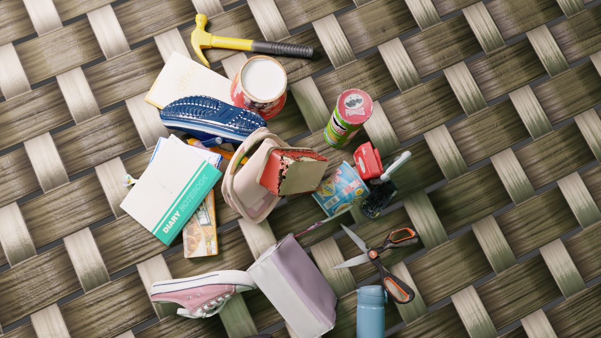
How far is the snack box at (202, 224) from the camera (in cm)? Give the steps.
Opposite edges: (211, 189), (216, 255)
Physical size across the line of sight ~ 15.0 cm
Apparent size = sqrt((216 - 211)**2 + (255 - 189)**2) = 66 px
Focal length ~ 430 px
Depth = focal length * physical size / apparent size = 430 * 15.0 / 66 = 97.7 cm
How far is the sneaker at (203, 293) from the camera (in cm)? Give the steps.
Opposite edges: (153, 302), (256, 284)
Physical size across the line of sight ~ 22.7 cm
Apparent size = sqrt((256 - 153)**2 + (302 - 284)**2) = 105 px
Depth = focal length * physical size / apparent size = 430 * 22.7 / 105 = 93.0 cm
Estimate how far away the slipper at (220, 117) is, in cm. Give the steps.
Opposite edges: (160, 111), (266, 126)
Physical size across the line of sight ~ 24.6 cm
Apparent size = sqrt((266 - 160)**2 + (126 - 111)**2) = 107 px
Depth = focal length * physical size / apparent size = 430 * 24.6 / 107 = 98.9 cm
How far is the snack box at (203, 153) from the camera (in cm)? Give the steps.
Opposite edges: (153, 153), (222, 158)
Physical size across the line of sight ~ 16.2 cm
Apparent size = sqrt((222 - 153)**2 + (158 - 153)**2) = 69 px
Depth = focal length * physical size / apparent size = 430 * 16.2 / 69 = 101.0 cm
